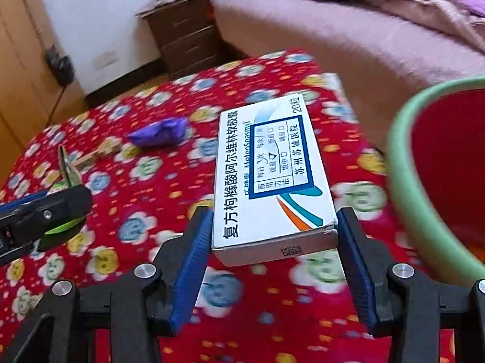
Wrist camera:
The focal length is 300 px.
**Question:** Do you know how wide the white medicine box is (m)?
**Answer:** 0.048 meters.

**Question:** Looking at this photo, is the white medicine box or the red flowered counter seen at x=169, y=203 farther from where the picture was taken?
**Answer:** The red flowered counter.

